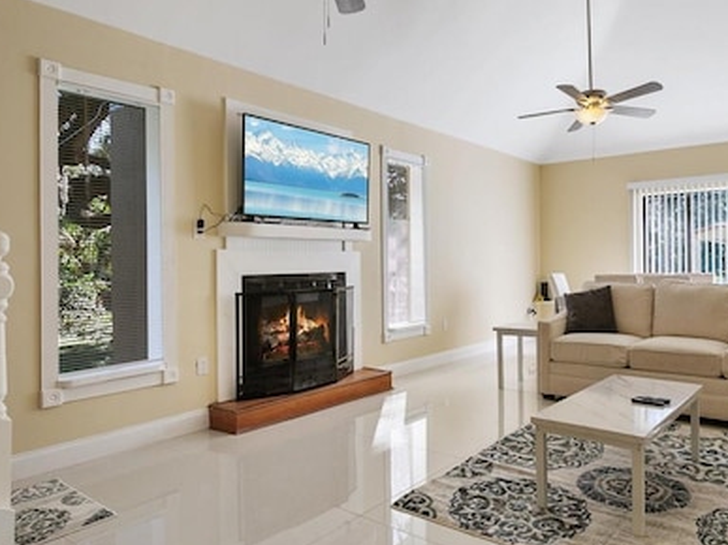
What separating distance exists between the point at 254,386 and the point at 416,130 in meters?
3.04

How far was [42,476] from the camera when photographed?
3.26 m

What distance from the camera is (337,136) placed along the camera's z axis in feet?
15.3

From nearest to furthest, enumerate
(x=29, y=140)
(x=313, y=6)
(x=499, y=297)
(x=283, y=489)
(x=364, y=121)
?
(x=283, y=489)
(x=29, y=140)
(x=313, y=6)
(x=364, y=121)
(x=499, y=297)

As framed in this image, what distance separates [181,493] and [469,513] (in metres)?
1.45

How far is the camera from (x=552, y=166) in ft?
24.6

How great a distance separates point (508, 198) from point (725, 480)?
498cm

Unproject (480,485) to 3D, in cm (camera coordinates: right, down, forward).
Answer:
(59, 107, 263)

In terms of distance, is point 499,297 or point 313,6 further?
point 499,297

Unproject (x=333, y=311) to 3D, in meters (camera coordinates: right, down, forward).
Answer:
(-0.22, 0.32, 4.63)

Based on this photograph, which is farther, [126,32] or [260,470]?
[126,32]

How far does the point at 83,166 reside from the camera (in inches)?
142

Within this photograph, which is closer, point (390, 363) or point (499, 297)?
point (390, 363)

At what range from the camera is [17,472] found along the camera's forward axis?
129 inches

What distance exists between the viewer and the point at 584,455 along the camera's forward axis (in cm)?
289

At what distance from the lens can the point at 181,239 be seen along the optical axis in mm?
3923

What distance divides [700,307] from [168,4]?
169 inches

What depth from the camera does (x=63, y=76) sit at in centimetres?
341

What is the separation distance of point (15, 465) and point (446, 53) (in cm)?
427

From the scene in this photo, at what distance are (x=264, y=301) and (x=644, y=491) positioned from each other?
115 inches

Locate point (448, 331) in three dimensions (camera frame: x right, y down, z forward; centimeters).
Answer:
(99, 67, 599)

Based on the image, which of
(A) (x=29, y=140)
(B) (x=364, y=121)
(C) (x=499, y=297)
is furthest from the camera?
(C) (x=499, y=297)

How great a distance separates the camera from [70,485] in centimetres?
307
